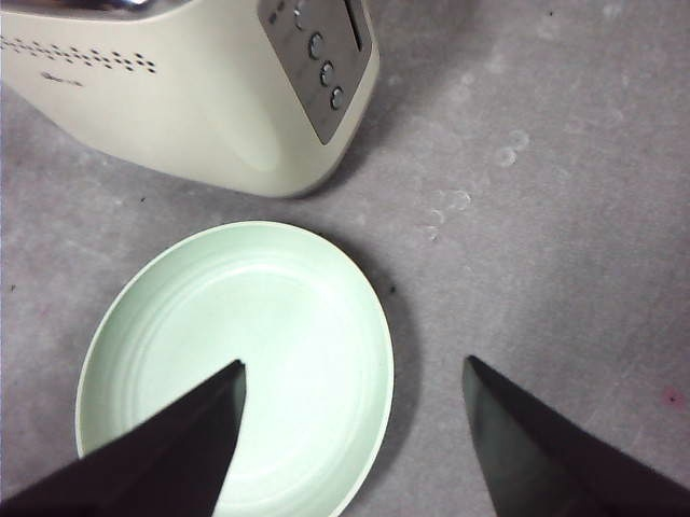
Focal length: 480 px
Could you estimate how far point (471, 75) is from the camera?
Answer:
362 mm
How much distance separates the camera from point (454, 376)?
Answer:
284 mm
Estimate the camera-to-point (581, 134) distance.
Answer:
323 mm
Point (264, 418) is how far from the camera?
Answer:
296 mm
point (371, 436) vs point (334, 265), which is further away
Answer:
point (334, 265)
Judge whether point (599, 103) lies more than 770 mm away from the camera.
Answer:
no
